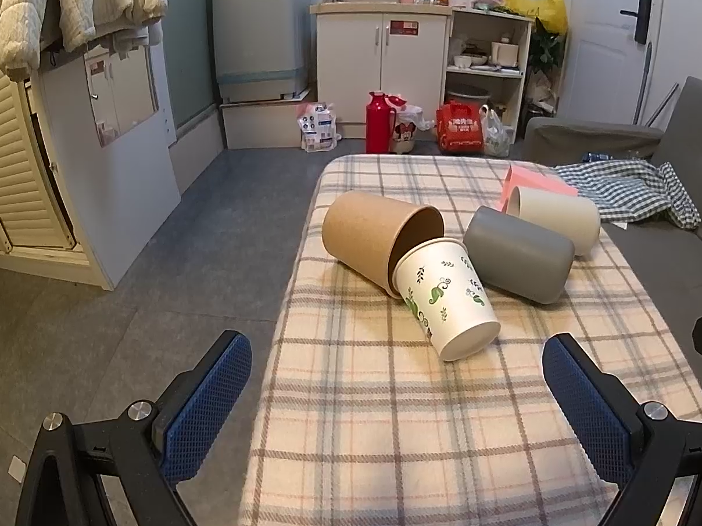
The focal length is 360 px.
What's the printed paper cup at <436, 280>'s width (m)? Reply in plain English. The breadth of the printed paper cup at <436, 280> is about 0.057 meters.
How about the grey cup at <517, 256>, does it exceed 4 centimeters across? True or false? True.
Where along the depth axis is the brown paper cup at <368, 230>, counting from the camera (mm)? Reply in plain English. The camera sees the brown paper cup at <368, 230> at a depth of 299 millimeters.
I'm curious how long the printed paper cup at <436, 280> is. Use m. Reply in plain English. Taking its longest dimension, the printed paper cup at <436, 280> measures about 0.096 meters.
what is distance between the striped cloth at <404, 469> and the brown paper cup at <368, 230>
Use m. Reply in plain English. As the crow flies, the striped cloth at <404, 469> to the brown paper cup at <368, 230> is 0.189 meters.
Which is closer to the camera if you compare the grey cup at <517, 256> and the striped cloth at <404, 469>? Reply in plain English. Of the two, the grey cup at <517, 256> and the striped cloth at <404, 469>, the one nearest the camera is the striped cloth.
